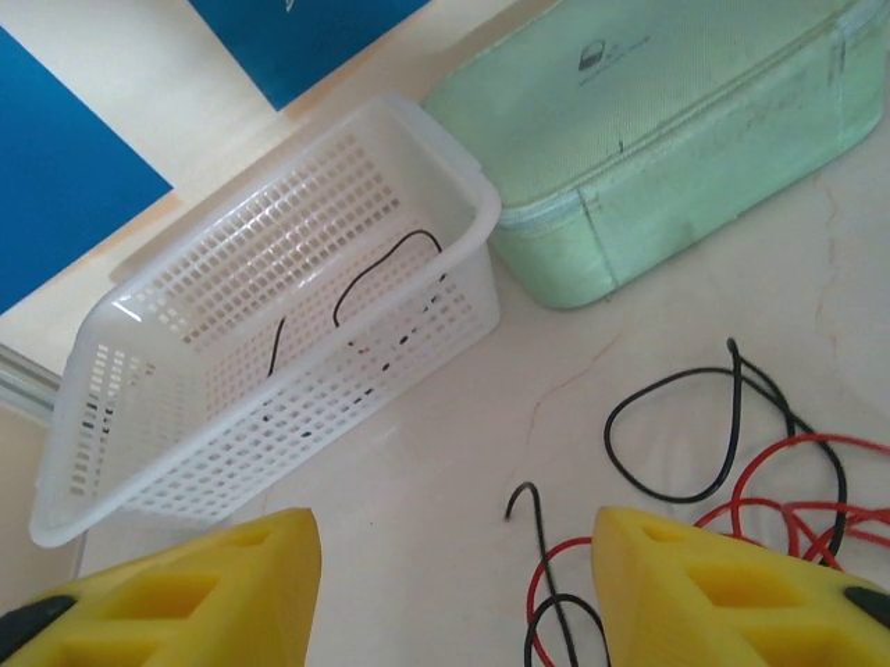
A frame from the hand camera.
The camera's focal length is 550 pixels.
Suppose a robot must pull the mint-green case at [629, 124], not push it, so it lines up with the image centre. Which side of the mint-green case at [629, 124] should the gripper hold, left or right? Left.
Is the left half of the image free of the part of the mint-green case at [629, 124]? Yes.
